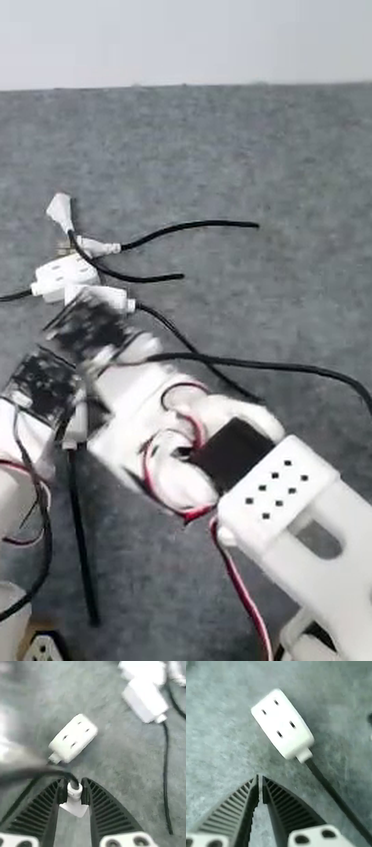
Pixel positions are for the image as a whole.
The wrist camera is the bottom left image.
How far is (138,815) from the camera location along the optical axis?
19.9cm

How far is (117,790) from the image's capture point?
0.665 feet

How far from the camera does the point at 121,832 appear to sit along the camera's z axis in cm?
8.2

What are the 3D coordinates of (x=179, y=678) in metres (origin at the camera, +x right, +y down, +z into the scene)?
(0.110, -0.096, 0.226)

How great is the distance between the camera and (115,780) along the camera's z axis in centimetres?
20.5

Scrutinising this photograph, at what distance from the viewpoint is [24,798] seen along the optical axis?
193mm

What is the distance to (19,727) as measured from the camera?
20.7 cm

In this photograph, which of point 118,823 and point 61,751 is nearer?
point 118,823

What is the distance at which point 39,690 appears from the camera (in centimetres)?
21.7

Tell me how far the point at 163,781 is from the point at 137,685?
0.114 metres

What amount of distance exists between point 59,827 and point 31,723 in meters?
0.125

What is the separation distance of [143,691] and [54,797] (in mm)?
154

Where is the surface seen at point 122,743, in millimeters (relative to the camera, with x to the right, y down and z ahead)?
(36, -13, 214)

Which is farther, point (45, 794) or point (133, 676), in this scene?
point (133, 676)

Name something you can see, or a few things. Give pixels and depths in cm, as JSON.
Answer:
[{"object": "white plug", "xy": [74, 807], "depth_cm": 13.0}]

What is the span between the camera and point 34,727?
8.19 inches

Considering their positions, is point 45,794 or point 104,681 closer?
point 45,794

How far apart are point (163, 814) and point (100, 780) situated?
0.263 feet
